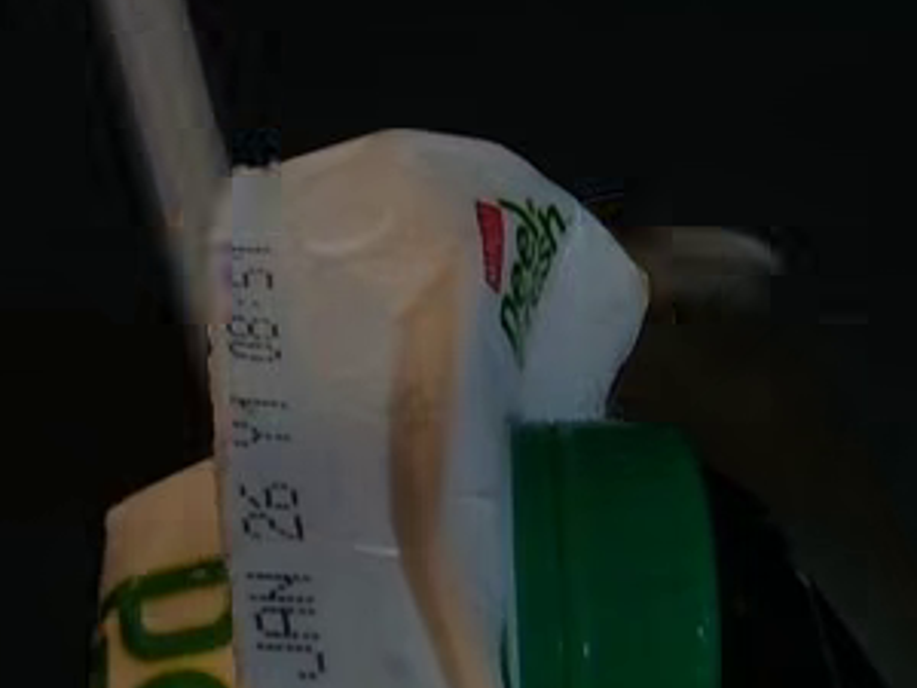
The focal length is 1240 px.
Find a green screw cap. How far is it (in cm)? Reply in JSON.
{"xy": [615, 686], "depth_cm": 7.4}
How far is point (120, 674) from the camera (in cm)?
11.9
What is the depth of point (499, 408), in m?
0.085
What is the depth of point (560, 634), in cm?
7.5
